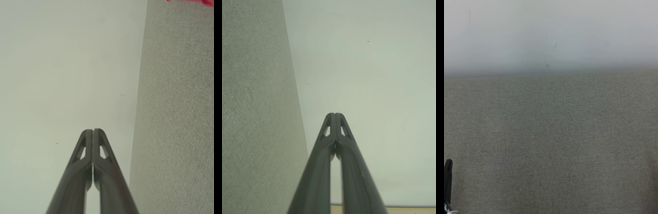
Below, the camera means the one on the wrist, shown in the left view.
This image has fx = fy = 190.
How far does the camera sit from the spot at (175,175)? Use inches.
10.1 inches
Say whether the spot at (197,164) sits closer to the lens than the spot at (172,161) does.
Yes
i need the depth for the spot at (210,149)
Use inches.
7.6 inches
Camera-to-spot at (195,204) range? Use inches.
8.2 inches
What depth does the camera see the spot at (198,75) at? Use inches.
8.7 inches
